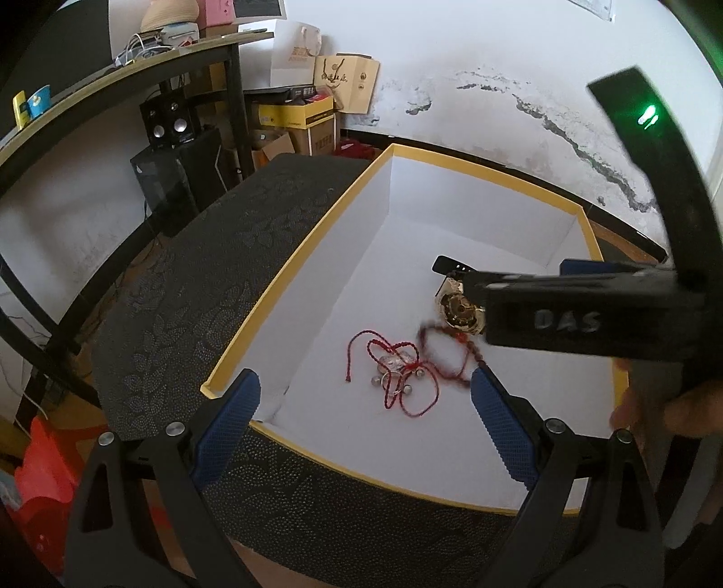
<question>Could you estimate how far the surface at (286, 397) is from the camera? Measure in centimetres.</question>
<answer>21.7 cm</answer>
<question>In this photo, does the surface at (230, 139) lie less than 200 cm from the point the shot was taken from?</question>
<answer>yes</answer>
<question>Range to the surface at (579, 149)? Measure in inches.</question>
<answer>40.8 in</answer>
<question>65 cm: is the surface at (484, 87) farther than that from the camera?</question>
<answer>yes</answer>
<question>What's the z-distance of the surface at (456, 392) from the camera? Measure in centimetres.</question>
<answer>22.5 cm</answer>
